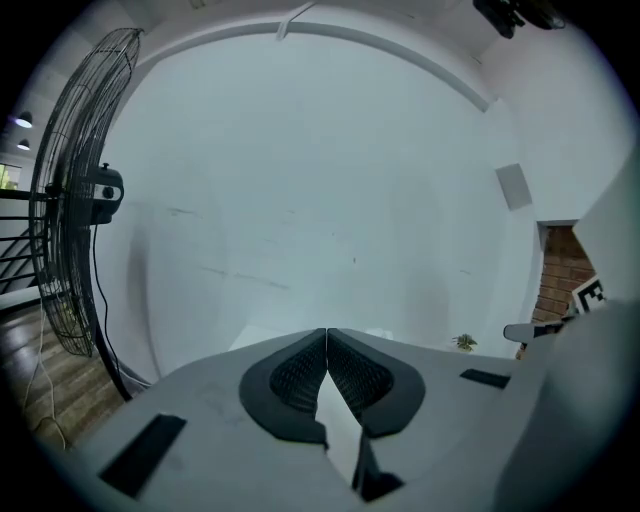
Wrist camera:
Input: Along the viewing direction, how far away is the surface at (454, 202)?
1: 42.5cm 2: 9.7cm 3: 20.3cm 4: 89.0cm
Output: 1
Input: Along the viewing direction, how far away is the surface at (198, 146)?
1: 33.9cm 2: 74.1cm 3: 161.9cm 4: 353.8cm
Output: 1
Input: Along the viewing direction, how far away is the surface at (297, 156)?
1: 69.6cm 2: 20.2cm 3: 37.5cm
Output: 3
